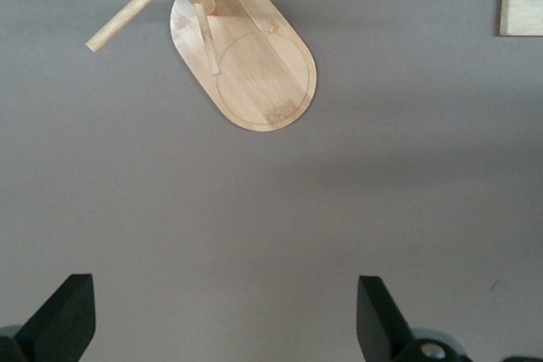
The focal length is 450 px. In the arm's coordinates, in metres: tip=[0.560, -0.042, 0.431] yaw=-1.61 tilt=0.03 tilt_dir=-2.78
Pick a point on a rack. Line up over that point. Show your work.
Rack: pixel (250, 59)
Where the gripper would land: (242, 142)
Offset right in the image ~ 0.012 m
Offset up in the image ~ 0.110 m
Image right, in the arm's axes = (cos(yaw), sin(yaw)) = (cos(-1.61), sin(-1.61)) = (-0.039, -0.999)
Image up, in the arm's axes = (-sin(yaw), cos(yaw)) = (0.999, -0.039)
Move = offset right * image right + offset up * image up = 0.012 * (-0.039, -0.999) + 0.110 * (0.999, -0.039) = (0.109, -0.016) m
Target = tip + move = (0.560, -0.042) + (0.109, -0.016) = (0.669, -0.058) m
Length of the move = sqrt(0.109**2 + (-0.016)**2) = 0.110 m
Lined up to begin with (within 0.02 m)? 0.110 >= 0.02, so no
